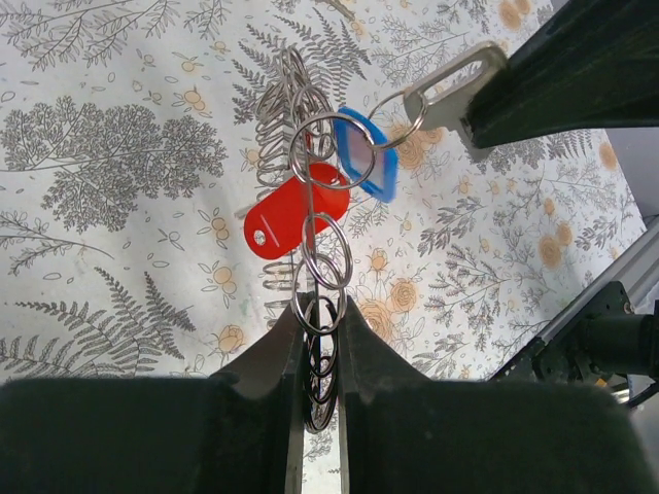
farther from viewpoint pixel [499, 241] vs pixel [25, 89]	Pixel [499, 241].
distance between pixel [283, 39] and pixel [25, 89]	192mm.
pixel [283, 39] depth estimate	337mm.
pixel [273, 49] camera range	331mm.
